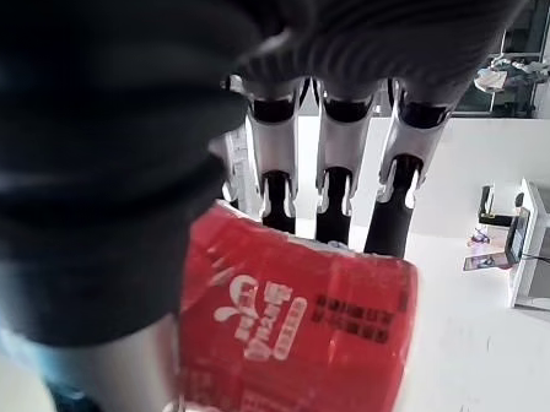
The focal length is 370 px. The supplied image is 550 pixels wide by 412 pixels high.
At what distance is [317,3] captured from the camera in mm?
69

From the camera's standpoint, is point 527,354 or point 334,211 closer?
point 334,211

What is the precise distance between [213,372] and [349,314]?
0.115 ft

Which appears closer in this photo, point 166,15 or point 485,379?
point 166,15

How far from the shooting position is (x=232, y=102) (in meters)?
0.06

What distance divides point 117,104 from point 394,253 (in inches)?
4.56

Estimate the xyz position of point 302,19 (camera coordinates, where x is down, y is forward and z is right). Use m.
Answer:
(-0.032, 0.068, 0.005)

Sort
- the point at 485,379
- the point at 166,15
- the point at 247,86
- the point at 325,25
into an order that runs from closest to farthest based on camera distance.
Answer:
the point at 166,15, the point at 325,25, the point at 247,86, the point at 485,379

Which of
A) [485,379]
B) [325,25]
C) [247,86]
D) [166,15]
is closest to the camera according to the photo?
[166,15]

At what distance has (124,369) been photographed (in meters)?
0.07

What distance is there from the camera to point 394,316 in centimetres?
8.6

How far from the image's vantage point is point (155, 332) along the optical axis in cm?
6.8

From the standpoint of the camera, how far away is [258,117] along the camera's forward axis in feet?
0.45

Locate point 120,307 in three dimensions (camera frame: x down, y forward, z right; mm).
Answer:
(17, 62, -26)

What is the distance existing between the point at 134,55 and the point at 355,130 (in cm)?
10.3

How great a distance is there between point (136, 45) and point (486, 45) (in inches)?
2.83

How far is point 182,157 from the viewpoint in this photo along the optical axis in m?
0.06

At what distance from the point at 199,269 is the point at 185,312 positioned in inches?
0.44

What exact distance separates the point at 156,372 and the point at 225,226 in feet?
0.14

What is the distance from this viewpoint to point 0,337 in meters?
0.06

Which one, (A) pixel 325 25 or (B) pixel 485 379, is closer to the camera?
(A) pixel 325 25

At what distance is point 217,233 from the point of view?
98 mm

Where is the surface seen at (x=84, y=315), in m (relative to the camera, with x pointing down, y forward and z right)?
(0.018, 0.060, -0.032)
